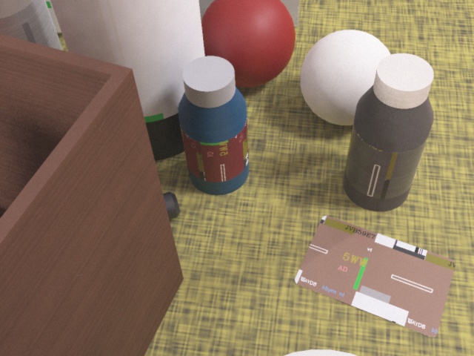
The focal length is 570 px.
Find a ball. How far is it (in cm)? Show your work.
Position in the image: (340, 73)
Edge pixels: (316, 113), (361, 31)
Apparent span = √((361 - 316)² + (113 - 31)²) = 94 px
Actual span ≈ 6.2 cm
Distance from the camera = focal length · actual span / apparent span = 570 · 6.2 / 94 = 37.6 cm
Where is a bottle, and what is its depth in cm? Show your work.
Position in the image: (214, 127)
Edge pixels: (181, 127), (247, 123)
Apparent span = √((247 - 181)² + (127 - 123)²) = 66 px
Actual span ≈ 4.0 cm
Distance from the camera = focal length · actual span / apparent span = 570 · 4.0 / 66 = 34.5 cm
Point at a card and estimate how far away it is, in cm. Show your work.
Position in the image: (378, 275)
Edge pixels: (310, 246), (445, 299)
Apparent span = √((445 - 310)² + (299 - 246)²) = 145 px
Actual span ≈ 8.5 cm
Distance from the camera = focal length · actual span / apparent span = 570 · 8.5 / 145 = 33.4 cm
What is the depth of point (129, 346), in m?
0.294
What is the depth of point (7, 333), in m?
0.186
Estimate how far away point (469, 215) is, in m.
0.368
